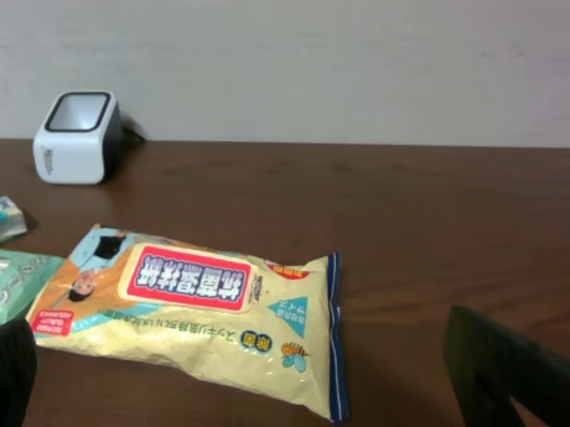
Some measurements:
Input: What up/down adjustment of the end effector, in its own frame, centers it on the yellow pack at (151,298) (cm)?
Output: 10.0 cm down
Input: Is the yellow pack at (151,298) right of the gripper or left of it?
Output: Left
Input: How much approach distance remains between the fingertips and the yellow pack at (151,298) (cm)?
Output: About 14.7 cm
